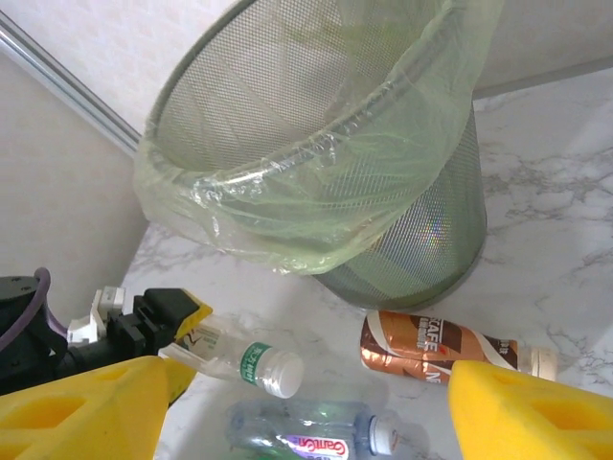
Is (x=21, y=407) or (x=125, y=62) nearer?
(x=21, y=407)

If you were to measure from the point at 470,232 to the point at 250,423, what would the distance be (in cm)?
30.0

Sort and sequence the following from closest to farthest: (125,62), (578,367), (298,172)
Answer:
(298,172), (578,367), (125,62)

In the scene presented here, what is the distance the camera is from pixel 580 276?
1.164ft

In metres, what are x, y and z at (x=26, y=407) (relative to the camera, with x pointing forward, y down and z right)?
(0.068, 0.032, -0.051)

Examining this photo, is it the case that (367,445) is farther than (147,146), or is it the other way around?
(367,445)

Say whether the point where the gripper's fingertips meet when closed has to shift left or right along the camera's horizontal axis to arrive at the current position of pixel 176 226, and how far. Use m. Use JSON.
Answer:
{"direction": "left", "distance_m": 0.095}

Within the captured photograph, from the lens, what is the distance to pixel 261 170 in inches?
8.07

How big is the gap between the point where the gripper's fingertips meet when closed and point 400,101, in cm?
15.1

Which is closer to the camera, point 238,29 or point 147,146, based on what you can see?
point 147,146

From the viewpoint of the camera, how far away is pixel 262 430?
0.39 meters

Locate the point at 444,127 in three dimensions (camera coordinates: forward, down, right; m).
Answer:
(0.235, -0.066, 0.087)

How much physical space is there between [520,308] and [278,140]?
311 millimetres

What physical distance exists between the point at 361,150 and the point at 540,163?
335 millimetres

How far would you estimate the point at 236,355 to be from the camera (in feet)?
1.20

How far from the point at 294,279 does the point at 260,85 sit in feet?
0.83

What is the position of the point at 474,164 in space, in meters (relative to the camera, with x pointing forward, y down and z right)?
(0.320, -0.059, 0.144)

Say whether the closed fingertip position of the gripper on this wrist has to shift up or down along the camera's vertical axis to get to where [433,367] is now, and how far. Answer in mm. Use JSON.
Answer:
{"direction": "down", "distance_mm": 83}

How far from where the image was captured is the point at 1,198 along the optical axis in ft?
2.07

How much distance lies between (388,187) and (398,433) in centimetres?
25.6

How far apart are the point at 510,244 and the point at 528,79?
261 millimetres

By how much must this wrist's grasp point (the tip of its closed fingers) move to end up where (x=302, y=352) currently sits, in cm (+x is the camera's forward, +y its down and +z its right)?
(36.5, 10.9, -0.6)

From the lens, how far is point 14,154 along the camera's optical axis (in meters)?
0.65

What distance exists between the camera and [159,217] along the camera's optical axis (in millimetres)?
277

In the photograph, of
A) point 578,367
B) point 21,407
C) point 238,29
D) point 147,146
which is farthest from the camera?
point 238,29

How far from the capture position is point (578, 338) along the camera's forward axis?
1.085 ft

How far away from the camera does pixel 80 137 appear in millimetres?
759
